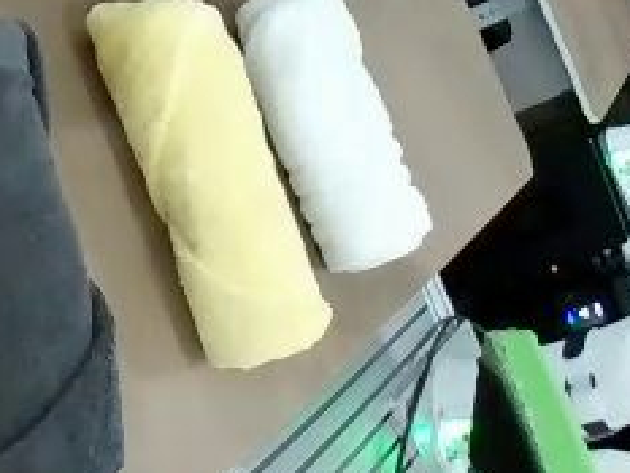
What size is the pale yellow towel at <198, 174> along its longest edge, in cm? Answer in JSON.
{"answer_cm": 21.4}

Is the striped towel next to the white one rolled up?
The towel next to the white one is rolled up, but it is plain pale yellow, not striped.

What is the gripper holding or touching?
The gripper doesn't appear to be holding or touching anything.

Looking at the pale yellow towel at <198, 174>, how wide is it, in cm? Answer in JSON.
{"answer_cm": 7.5}

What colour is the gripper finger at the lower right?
Bright green and black

